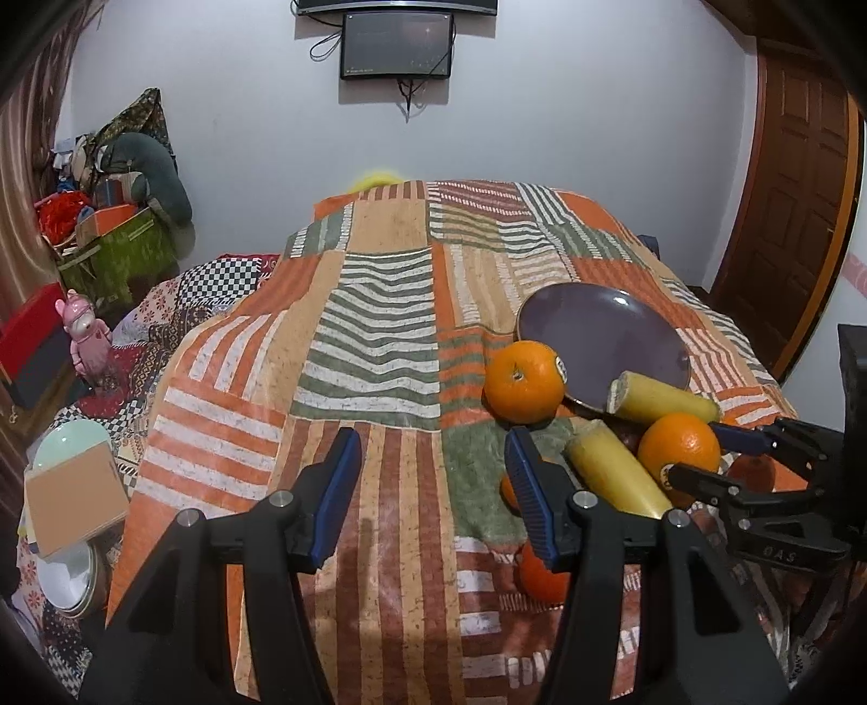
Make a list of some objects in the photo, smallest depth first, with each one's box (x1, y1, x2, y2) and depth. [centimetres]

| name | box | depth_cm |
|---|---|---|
| yellow-green cylindrical vegetable | [566, 420, 672, 518] | 18.6 |
| yellow-green cylindrical vegetable | [606, 371, 722, 425] | 20.8 |
| dark purple plate | [516, 283, 690, 411] | 33.2 |

